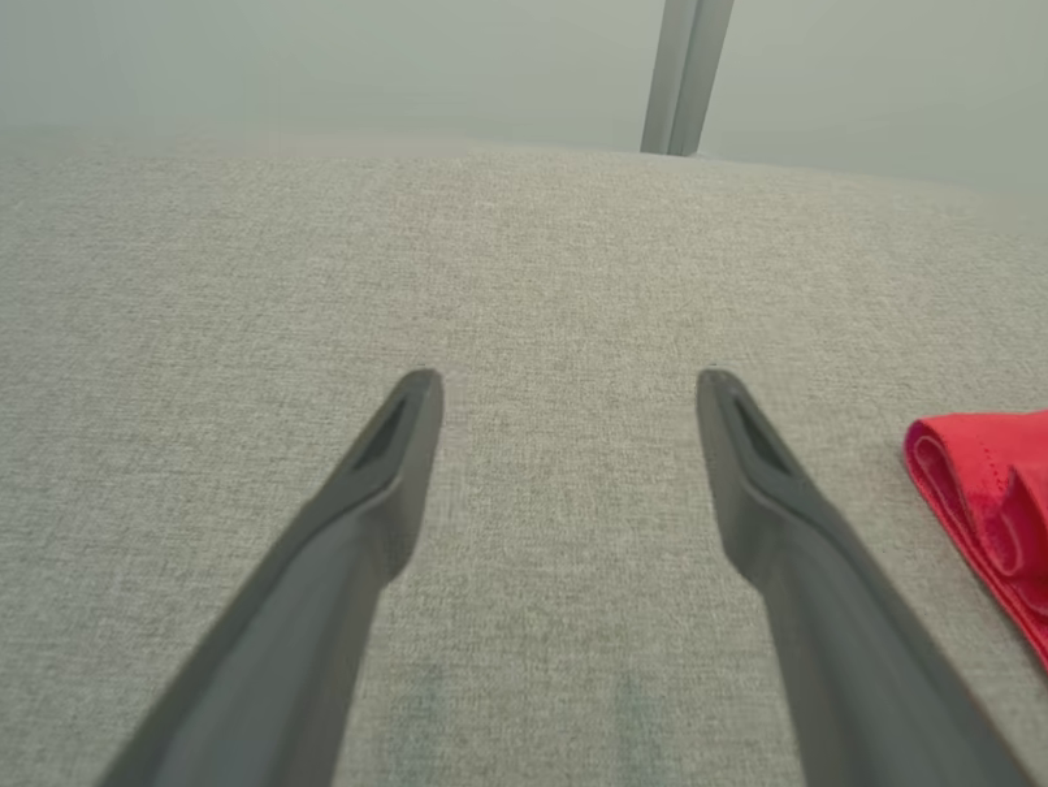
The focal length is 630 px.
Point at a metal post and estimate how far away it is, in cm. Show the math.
Pixel: (693, 31)
Edges: (662, 21), (726, 36)
Apparent span = √((726 - 662)² + (36 - 21)²) = 66 px
Physical span ≈ 7.0 cm
Distance = focal length · physical span / apparent span = 630 · 7.0 / 66 = 66.8 cm
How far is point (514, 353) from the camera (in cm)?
23.4
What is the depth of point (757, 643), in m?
0.161
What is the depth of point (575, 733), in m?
0.144
